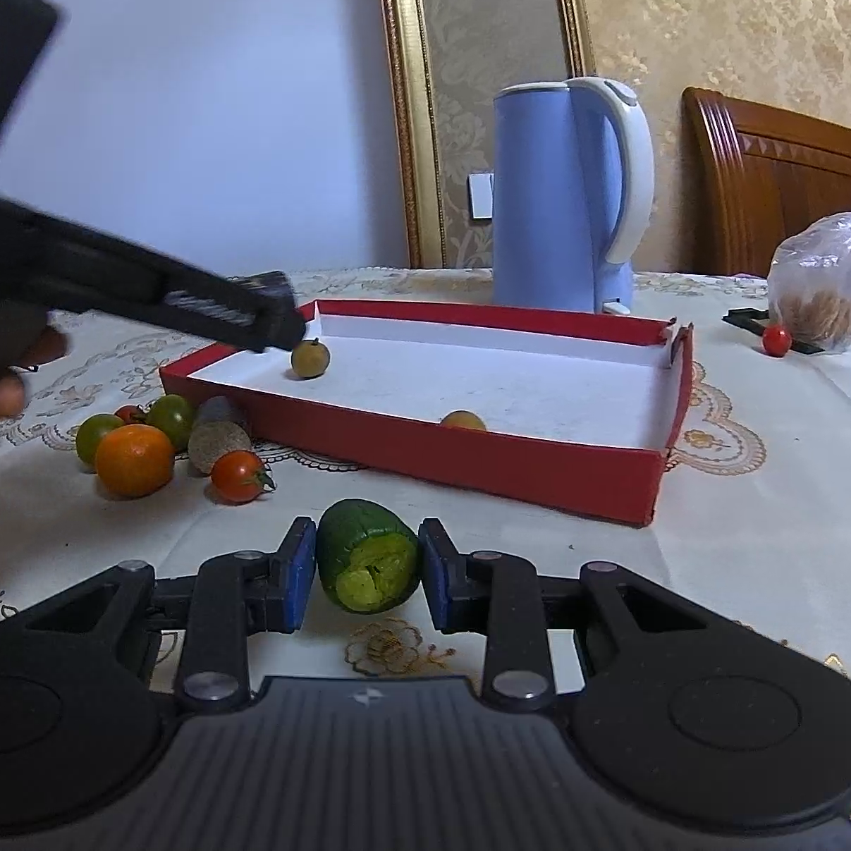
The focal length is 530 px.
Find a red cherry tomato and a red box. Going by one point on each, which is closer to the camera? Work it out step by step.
Red cherry tomato: at (240, 476), depth ~ 24.6 cm
Red box: at (582, 400), depth ~ 31.0 cm
Depths: 24.6 < 31.0
Answer: red cherry tomato
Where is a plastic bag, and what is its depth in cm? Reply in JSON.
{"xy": [801, 298], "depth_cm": 32.5}
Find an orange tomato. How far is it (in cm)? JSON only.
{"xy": [135, 455], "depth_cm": 25.8}
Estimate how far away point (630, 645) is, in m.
0.060
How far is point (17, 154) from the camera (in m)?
1.045
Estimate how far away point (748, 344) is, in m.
0.377
